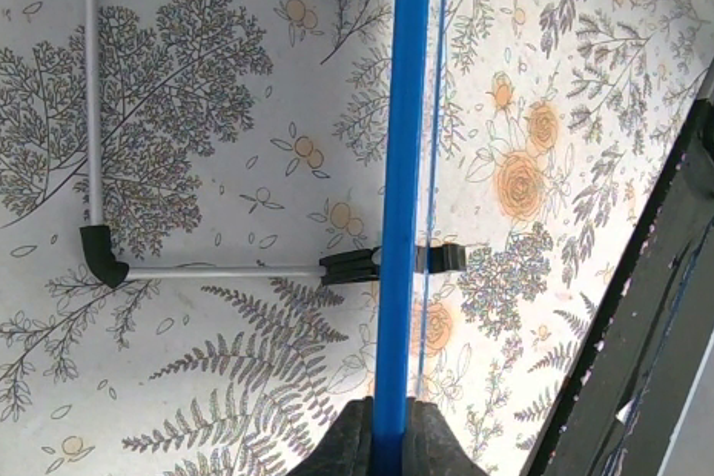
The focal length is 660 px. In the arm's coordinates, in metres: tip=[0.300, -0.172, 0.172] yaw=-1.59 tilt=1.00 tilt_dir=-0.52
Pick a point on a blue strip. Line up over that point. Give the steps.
Blue strip: pixel (403, 235)
Spot straight below the gripper: (172, 364)
Gap right in the image ≈ -0.018 m, after correcting for the viewing angle (in raw pixels, the point is right of the landing spot)
Gap up in the image ≈ 0.037 m
Image right, in the arm's axes = (cos(yaw), sin(yaw)) = (cos(-1.59), sin(-1.59)) = (-0.019, -1.000)
Image up, in the arm's axes = (-sin(yaw), cos(yaw)) = (1.000, -0.019)
Move = gap right × image right + gap up × image up = -0.018 × (-0.019, -1.000) + 0.037 × (1.000, -0.019) = (0.037, 0.017) m
New position = tip + move = (0.300, -0.172) + (0.037, 0.017) = (0.337, -0.155) m
Distance to move = √(0.037² + 0.017²) = 0.041 m
Lined up before the move (within 0.02 m)? 0.041 ≥ 0.02, so no
